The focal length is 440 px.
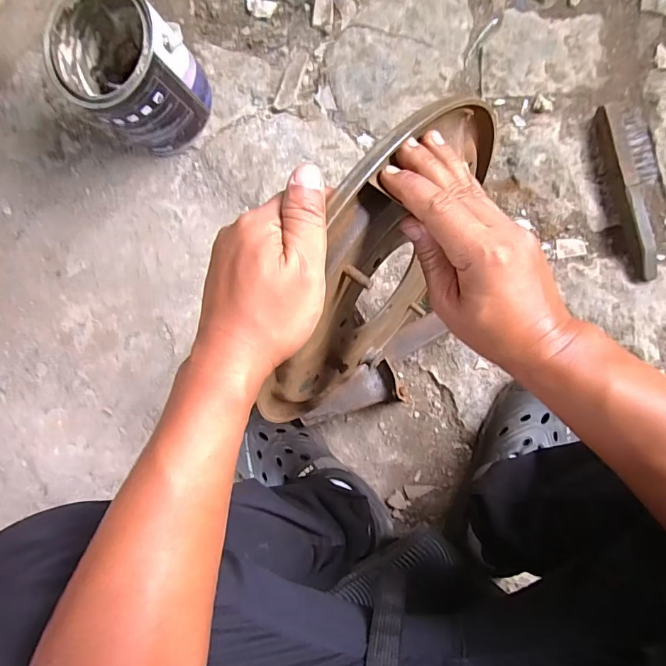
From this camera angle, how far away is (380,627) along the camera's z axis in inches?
12.55

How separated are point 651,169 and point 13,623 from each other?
78.2 cm

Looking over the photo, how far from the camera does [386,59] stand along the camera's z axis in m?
0.669

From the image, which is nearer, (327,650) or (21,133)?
(327,650)

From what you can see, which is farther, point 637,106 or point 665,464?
point 637,106

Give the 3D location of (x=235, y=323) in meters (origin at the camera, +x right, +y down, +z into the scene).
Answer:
(-0.052, -0.004, 0.235)

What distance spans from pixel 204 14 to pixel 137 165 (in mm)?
254

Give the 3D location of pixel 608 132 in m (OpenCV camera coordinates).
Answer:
(0.356, -0.256, 0.604)

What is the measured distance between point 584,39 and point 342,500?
0.691 metres

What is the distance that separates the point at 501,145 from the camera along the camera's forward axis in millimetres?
636

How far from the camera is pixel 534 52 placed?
2.125ft

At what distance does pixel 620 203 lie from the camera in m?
0.605

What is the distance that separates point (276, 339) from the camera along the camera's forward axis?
240 mm

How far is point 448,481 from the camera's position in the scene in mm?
605

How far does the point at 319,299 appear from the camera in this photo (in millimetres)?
243

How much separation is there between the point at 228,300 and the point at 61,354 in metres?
0.584

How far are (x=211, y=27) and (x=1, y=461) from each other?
2.474 feet

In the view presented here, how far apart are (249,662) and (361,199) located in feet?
1.009

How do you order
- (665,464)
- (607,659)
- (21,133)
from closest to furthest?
(665,464), (607,659), (21,133)

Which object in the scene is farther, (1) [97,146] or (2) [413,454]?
(1) [97,146]

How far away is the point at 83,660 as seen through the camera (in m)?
0.180

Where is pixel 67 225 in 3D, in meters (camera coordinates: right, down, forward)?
(-0.414, -0.164, 0.694)

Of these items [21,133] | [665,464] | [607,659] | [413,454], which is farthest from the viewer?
[21,133]
